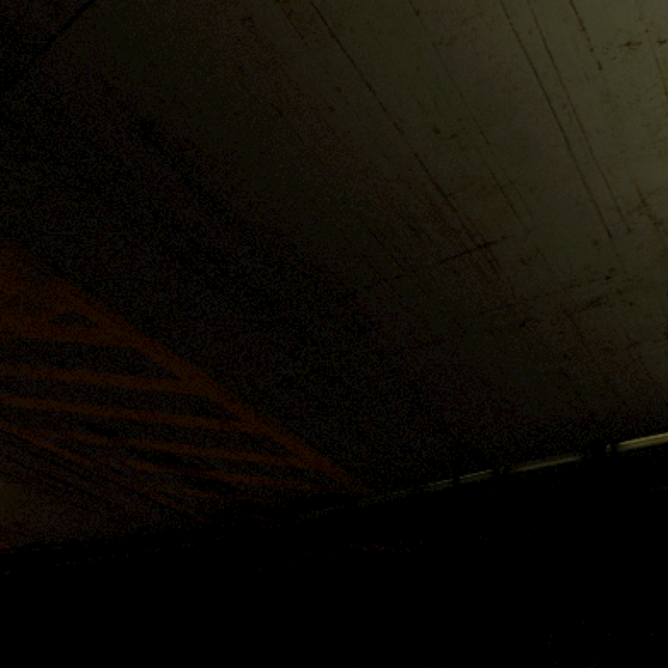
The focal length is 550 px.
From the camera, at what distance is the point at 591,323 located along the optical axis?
2.00 m

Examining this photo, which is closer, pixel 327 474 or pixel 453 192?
pixel 453 192

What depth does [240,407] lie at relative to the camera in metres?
3.16

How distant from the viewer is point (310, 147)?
168cm

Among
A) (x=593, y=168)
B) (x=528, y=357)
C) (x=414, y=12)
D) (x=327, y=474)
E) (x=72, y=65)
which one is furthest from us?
(x=327, y=474)

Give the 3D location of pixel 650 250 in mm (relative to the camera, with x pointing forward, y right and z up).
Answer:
(1669, 1036, 273)

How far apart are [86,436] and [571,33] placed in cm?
379

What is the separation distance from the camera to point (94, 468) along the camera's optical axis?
4483 millimetres

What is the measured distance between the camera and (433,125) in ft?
4.98

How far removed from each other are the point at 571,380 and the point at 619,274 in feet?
2.20

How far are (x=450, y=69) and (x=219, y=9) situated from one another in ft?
1.97

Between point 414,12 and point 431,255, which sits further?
point 431,255

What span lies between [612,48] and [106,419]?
3414mm

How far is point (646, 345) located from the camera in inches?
79.7

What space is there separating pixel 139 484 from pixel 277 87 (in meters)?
3.83

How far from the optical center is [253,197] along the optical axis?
1.89 m

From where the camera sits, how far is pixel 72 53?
1.62 meters

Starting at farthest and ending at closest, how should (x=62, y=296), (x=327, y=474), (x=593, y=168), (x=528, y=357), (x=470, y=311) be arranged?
(x=327, y=474), (x=62, y=296), (x=528, y=357), (x=470, y=311), (x=593, y=168)

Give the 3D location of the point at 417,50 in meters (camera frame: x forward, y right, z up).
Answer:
(1.37, 0.22, 0.72)

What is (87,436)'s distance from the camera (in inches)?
156

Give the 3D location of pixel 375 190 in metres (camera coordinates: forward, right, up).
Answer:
(1.75, 0.14, 0.46)

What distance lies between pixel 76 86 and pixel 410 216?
1.07 metres

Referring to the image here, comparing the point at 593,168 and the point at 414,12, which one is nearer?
the point at 414,12
